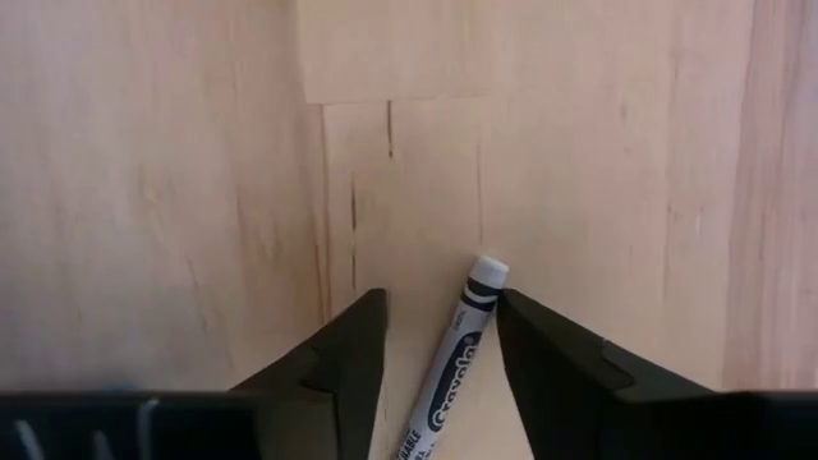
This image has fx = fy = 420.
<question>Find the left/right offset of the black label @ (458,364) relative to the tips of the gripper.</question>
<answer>Right: 2 millimeters</answer>
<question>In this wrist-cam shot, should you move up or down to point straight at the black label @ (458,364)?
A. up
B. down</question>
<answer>B.</answer>
